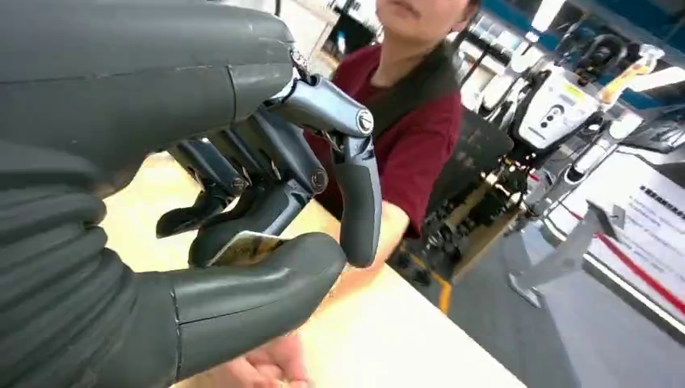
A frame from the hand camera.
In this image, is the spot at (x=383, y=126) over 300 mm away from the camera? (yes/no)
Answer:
Yes.
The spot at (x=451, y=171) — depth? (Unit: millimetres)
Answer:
855 mm.
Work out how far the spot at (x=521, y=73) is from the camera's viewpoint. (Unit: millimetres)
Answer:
1778 mm.
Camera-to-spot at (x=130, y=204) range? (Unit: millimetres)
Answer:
354 mm.
